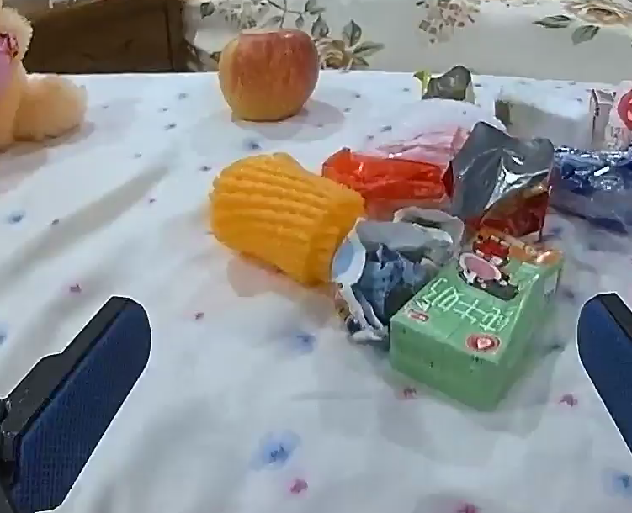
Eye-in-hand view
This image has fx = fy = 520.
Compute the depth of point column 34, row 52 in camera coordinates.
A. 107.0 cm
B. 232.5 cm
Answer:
A
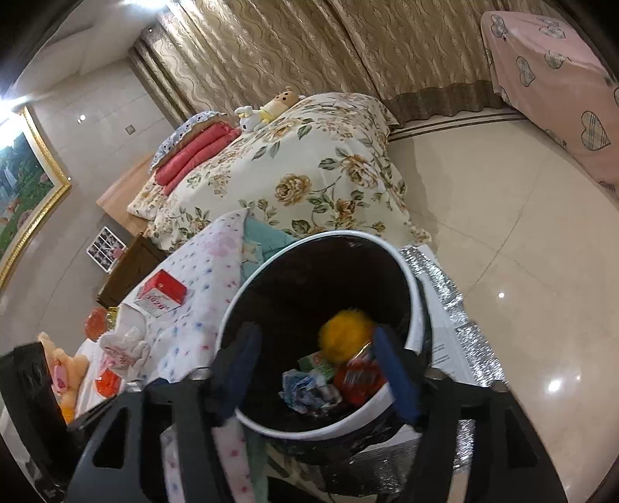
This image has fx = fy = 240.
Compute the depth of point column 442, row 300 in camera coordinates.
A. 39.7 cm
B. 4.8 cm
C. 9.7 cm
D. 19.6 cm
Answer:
A
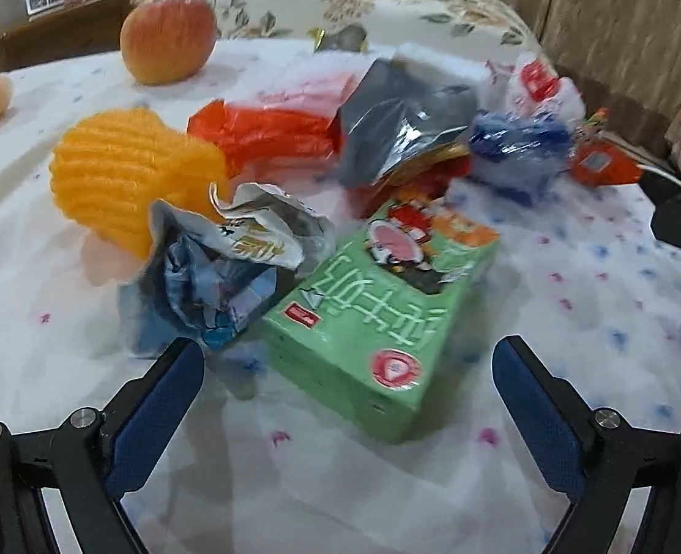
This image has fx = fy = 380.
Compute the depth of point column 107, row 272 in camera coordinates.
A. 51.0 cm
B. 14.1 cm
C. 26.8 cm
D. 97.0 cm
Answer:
B
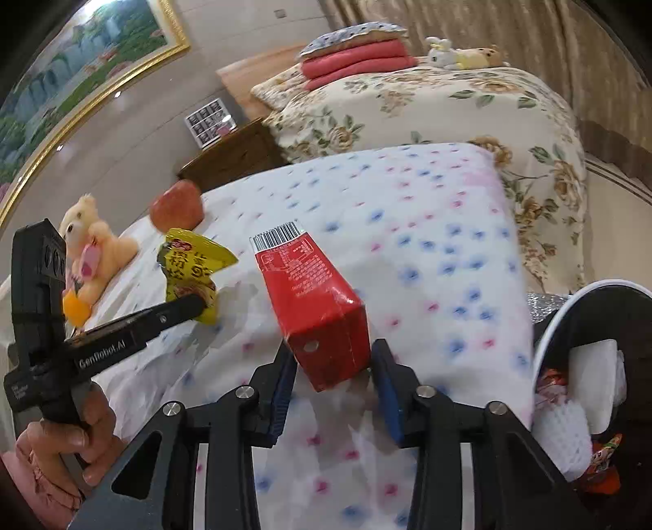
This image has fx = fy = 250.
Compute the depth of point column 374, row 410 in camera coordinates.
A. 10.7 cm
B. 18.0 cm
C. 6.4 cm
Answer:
A
